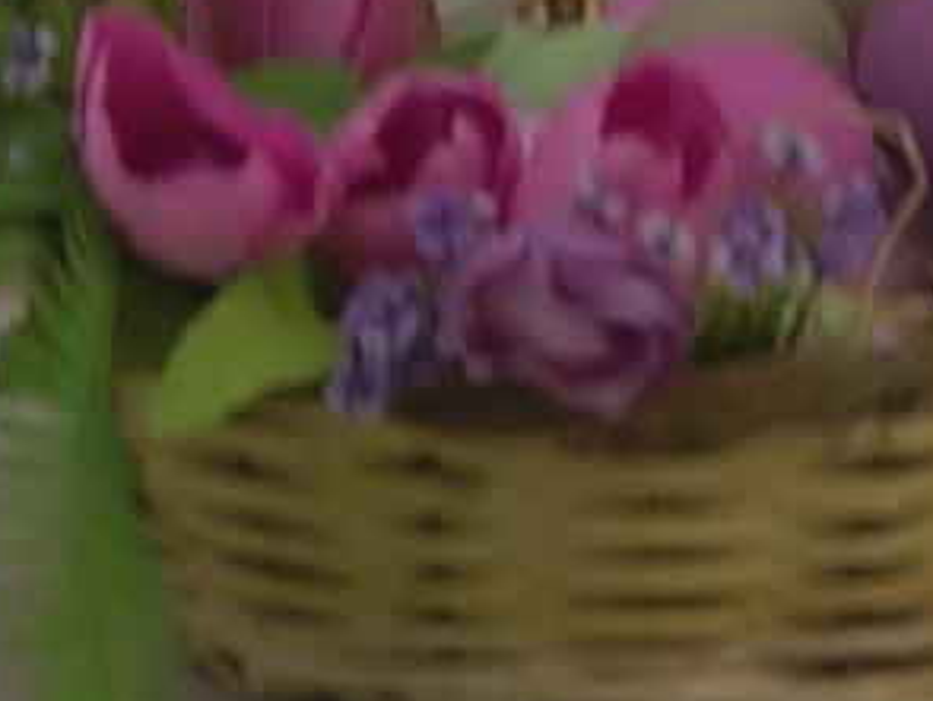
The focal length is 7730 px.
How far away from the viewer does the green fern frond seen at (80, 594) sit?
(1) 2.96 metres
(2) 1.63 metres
2
